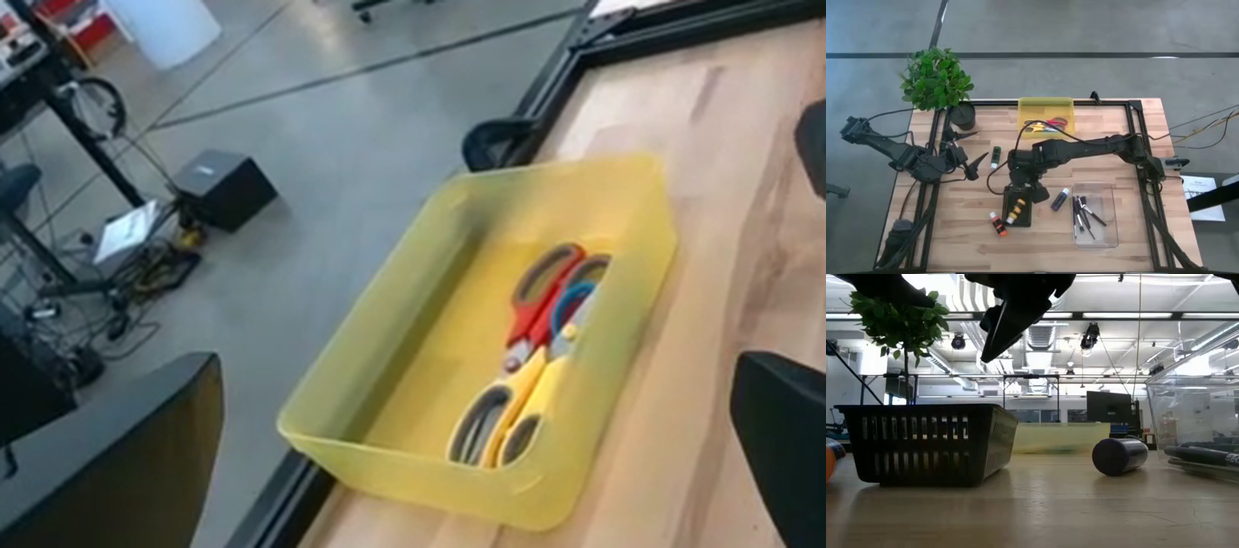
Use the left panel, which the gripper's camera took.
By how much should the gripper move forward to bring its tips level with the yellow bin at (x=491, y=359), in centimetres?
37.6 centimetres.
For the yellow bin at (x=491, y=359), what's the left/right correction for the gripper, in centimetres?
Around 4.3 centimetres right.
